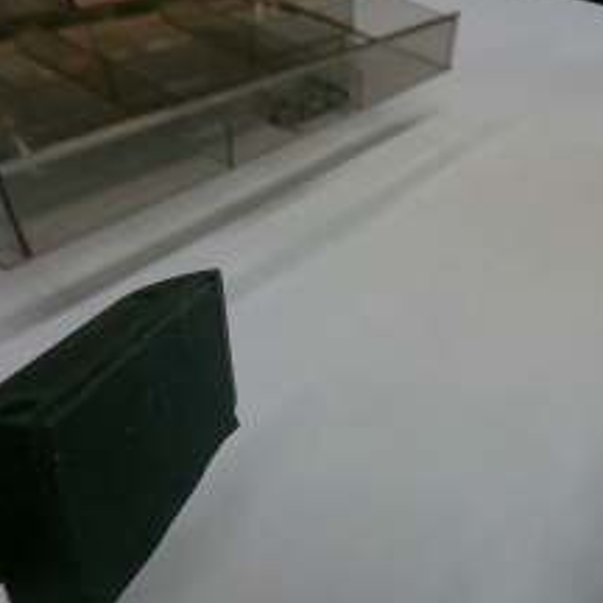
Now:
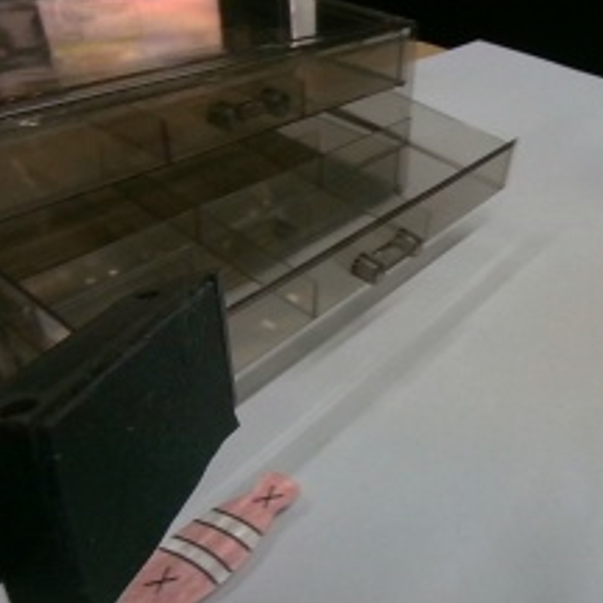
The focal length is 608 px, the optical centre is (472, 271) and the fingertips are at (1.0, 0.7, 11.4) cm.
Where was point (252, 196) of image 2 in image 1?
[175, 62]
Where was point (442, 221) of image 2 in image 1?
[378, 91]
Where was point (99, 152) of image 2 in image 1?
out of view
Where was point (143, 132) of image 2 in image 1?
out of view
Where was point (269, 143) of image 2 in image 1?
[192, 5]
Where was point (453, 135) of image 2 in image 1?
[395, 11]
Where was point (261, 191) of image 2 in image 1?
[185, 57]
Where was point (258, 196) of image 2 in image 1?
[180, 59]
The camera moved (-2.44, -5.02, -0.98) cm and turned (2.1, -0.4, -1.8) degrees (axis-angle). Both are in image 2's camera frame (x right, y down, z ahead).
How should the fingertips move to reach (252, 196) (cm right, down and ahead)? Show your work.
Match in image 1: (175, 62)
Lens distortion: small
With the camera's turn undone = (175, 62) rotated by (-2.1, 0.4, 1.8) degrees = (190, 78)
Shift in y = 78 - 196 = -118 px
Pixels from centre = 78 - 271 = -193 px
Depth = (focal length × move down - pixels from centre × move ahead) / shift = (608 × (-5.02) - (-193) × (-0.98)) / (-118) = (-3052.16 - 189.14) / (-118) = -3241.3 / (-118) = 27.5 cm
Right of the camera = (x - centre x) × depth / focal length = (252 - 472) × 27.5 / 608 = -10.0 cm
Down from the camera = (y - centre y) × depth / focal length = (196 - 271) × 27.5 / 608 = -3.4 cm
From the fingertips = (right, down, depth) - fingertips = (-10.0, -3.4, 27.5) - (1.0, 0.7, 11.4) = (-11.0, -4.1, 16.1) cm
Would closing now pinch that exact spot? no
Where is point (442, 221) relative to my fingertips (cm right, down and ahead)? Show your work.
Match in image 1: (378, 91)
Lens distortion: small
With the camera's turn undone = (378, 91) rotated by (-2.1, 0.4, 1.8) degrees = (389, 112)
Shift in y = 112 - 221 = -109 px
Pixels from centre = 112 - 271 = -159 px
Depth = (focal length × move down - pixels from centre × move ahead) / shift = (608 × (-5.02) - (-159) × (-0.98)) / (-109) = (-3052.16 - 155.82) / (-109) = -3207.98 / (-109) = 29.4 cm
Right of the camera = (x - centre x) × depth / focal length = (442 - 472) × 29.4 / 608 = -1.5 cm
Down from the camera = (y - centre y) × depth / focal length = (221 - 271) × 29.4 / 608 = -2.4 cm
From the fingertips = (right, down, depth) - fingertips = (-1.5, -2.4, 29.4) - (1.0, 0.7, 11.4) = (-2.5, -3.1, 18.0) cm
Would closing now pinch that exact spot? no
